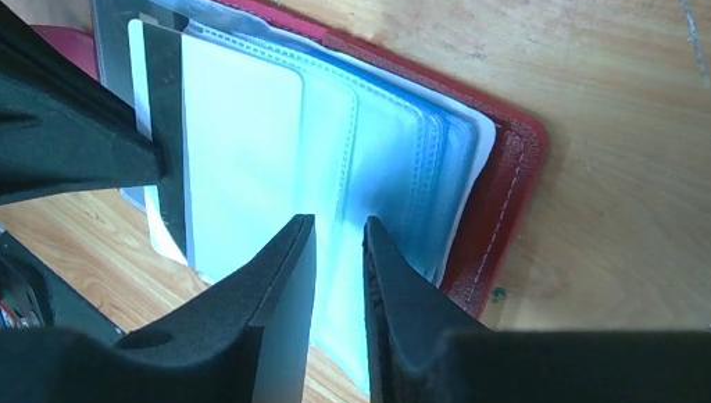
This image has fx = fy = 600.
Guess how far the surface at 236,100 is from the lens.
15.7 cm

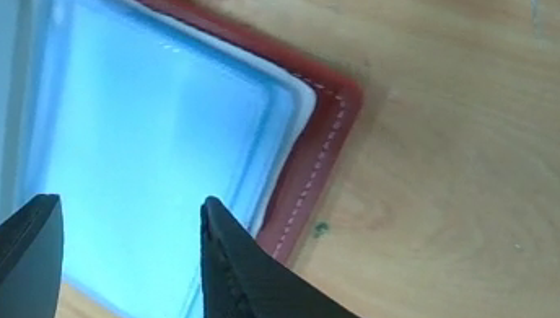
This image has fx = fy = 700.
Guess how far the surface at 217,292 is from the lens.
10.6 cm

